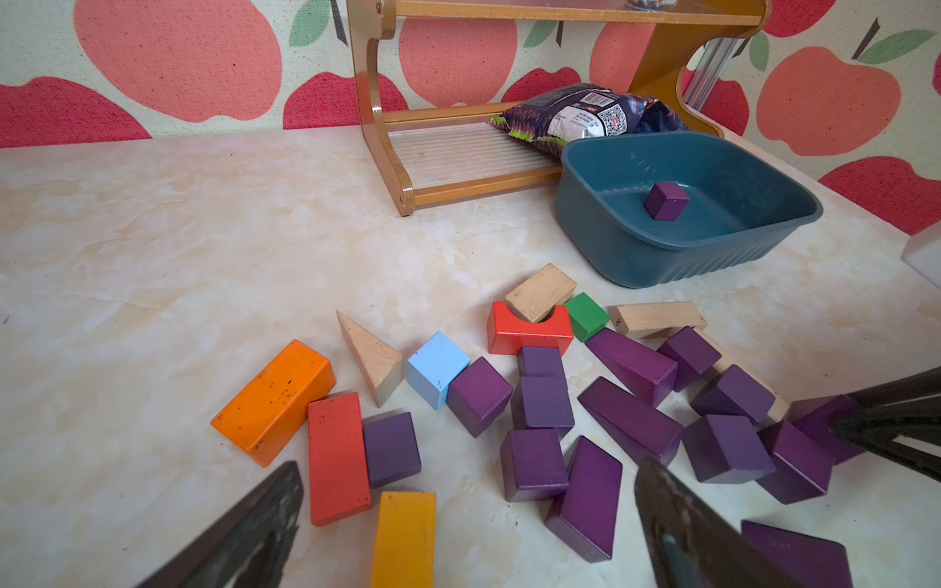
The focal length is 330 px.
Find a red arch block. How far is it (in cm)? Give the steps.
Location: (511, 333)
Edge pixels: (487, 328), (571, 328)
Size in the image = 571 − 487 = 84 px
True size ≈ 6.1 cm
Distance from the camera = focal length × true size ÷ size in the image = 330 × 6.1 ÷ 84 = 24.0 cm
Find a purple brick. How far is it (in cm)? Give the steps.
Location: (645, 370)
Edge pixels: (621, 381), (640, 343)
Size in the image = √((640 − 621)² + (381 − 343)²) = 42 px
True size ≈ 3.1 cm
Distance from the camera = focal length × true size ÷ size in the image = 330 × 3.1 ÷ 42 = 24.4 cm
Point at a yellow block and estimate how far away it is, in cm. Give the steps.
Location: (403, 556)
Edge pixels: (376, 539), (434, 541)
Size in the image = √((434 − 376)² + (541 − 539)²) = 58 px
True size ≈ 2.8 cm
Distance from the camera = focal length × true size ÷ size in the image = 330 × 2.8 ÷ 58 = 15.9 cm
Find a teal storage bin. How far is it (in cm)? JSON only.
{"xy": [746, 207], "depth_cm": 36.5}
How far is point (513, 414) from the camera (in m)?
0.220
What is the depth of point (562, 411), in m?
0.199
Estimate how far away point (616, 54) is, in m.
0.588
